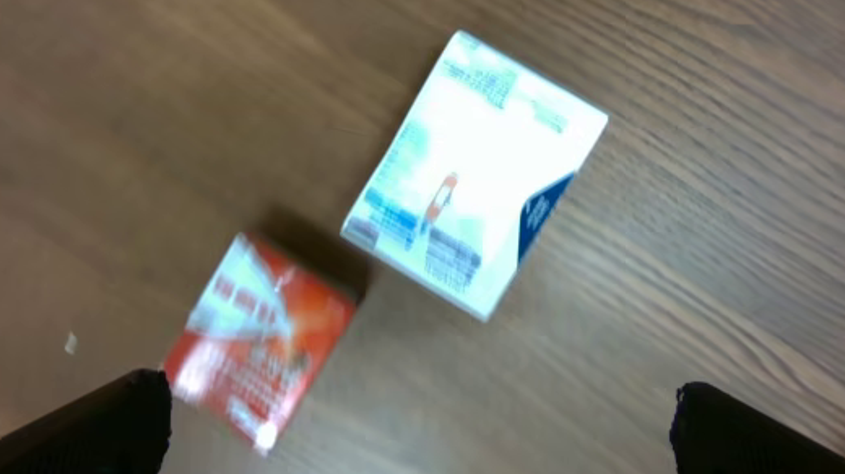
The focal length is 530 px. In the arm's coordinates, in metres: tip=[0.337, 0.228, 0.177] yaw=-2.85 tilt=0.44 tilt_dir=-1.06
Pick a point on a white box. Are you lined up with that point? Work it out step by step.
White box: at (499, 133)
Where the gripper would land: (448, 277)
Error right in the image ≈ 0.023 m
Error up in the image ≈ 0.066 m
Image right, in the arm's axes = (cos(yaw), sin(yaw)) = (cos(-2.85), sin(-2.85)) = (-0.958, -0.287)
Image up, in the arm's axes = (-sin(yaw), cos(yaw)) = (0.287, -0.958)
Move = error right × image right + error up × image up = 0.023 × (-0.958, -0.287) + 0.066 × (0.287, -0.958) = (-0.003, -0.070) m
Target = tip + move = (0.337, 0.228) + (-0.003, -0.070) = (0.334, 0.158) m
Distance to move = √((-0.003)² + (-0.070)²) = 0.070 m
Lined up (within 0.02 m)? 0.070 ≥ 0.02, so no
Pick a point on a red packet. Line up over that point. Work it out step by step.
Red packet: at (272, 315)
Where the gripper would land: (448, 277)
Error right in the image ≈ -0.087 m
Error up in the image ≈ -0.022 m
Image right, in the arm's axes = (cos(yaw), sin(yaw)) = (cos(-2.85), sin(-2.85)) = (-0.958, -0.287)
Image up, in the arm's axes = (-sin(yaw), cos(yaw)) = (0.287, -0.958)
Move = error right × image right + error up × image up = -0.087 × (-0.958, -0.287) + (-0.022) × (0.287, -0.958) = (0.077, 0.046) m
Target = tip + move = (0.337, 0.228) + (0.077, 0.046) = (0.414, 0.274) m
Distance to move = √(0.077² + 0.046²) = 0.090 m
Lined up before the move (within 0.02 m)? 0.090 ≥ 0.02, so no
